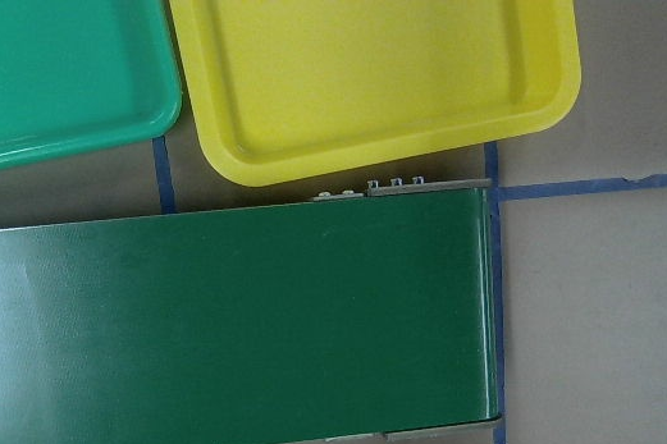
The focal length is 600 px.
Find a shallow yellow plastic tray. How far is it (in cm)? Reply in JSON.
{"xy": [373, 64], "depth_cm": 41.7}
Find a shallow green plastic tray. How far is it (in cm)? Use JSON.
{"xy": [0, 77], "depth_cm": 39.6}
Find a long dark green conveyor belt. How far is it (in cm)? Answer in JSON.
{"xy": [182, 344], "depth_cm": 36.5}
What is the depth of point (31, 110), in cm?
40.1
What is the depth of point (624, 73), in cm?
43.5
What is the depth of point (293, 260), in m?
0.364
